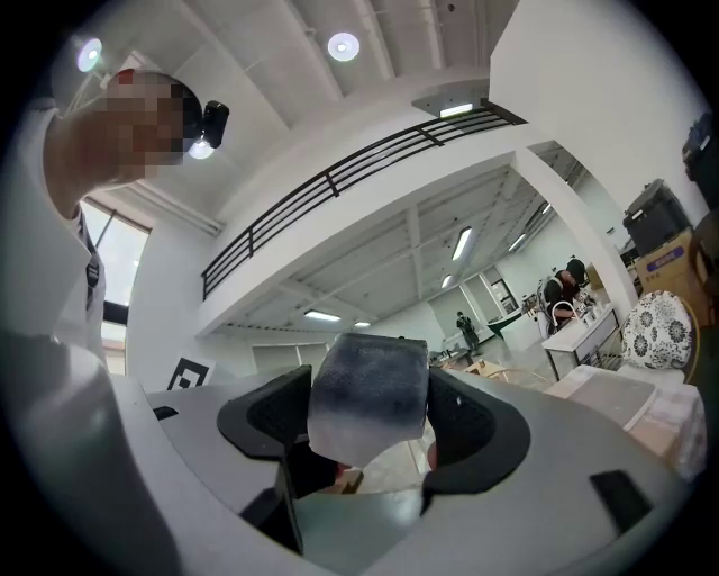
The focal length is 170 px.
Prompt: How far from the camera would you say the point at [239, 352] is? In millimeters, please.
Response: It's 2704 mm away.

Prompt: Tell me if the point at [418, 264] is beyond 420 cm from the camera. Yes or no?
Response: No.

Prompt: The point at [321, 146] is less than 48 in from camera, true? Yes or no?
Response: No.

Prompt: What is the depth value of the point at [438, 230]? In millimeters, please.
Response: 2651 mm from the camera.

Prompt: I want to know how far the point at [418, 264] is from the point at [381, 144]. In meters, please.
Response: They're about 2.192 m apart.

